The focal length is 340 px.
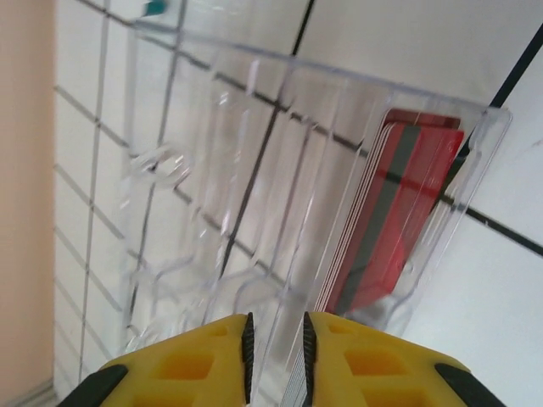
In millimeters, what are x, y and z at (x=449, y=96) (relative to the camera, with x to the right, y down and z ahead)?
(75, -47, 139)

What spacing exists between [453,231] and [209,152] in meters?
0.16

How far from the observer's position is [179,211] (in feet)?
0.90

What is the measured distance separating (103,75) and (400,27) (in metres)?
0.27

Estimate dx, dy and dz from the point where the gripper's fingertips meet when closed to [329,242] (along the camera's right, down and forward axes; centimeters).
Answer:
(3.1, -1.5, 9.8)

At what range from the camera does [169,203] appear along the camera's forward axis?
28.2 centimetres

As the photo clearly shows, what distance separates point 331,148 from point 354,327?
117 millimetres

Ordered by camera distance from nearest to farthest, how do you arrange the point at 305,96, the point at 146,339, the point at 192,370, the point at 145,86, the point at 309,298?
the point at 192,370
the point at 305,96
the point at 309,298
the point at 145,86
the point at 146,339

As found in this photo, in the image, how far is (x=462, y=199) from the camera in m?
0.14

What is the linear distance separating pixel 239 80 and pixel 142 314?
10.52 inches

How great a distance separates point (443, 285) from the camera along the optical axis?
0.16m

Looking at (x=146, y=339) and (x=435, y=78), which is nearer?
(x=435, y=78)

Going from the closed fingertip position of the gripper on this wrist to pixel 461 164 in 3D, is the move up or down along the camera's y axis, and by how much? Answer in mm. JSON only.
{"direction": "up", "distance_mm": 52}

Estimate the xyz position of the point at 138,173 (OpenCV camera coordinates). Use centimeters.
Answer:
(-12.0, -3.0, 30.1)

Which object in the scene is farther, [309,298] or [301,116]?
[309,298]

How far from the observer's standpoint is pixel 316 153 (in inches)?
7.27

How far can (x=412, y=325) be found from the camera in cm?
17.0

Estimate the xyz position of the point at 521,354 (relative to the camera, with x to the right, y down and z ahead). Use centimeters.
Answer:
(10.7, 6.3, 14.2)

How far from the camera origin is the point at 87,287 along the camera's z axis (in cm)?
43.5

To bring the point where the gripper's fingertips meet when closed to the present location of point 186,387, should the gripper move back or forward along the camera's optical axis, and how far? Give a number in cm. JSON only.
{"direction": "back", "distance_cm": 3.5}

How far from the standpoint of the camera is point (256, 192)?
21.8 cm

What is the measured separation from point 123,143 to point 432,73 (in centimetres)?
26.3

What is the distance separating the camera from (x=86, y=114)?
1.116 ft

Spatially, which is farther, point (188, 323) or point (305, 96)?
point (188, 323)

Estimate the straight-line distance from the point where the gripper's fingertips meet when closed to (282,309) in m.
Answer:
0.14

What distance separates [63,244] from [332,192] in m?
0.43

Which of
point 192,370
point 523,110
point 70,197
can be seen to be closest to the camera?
point 192,370
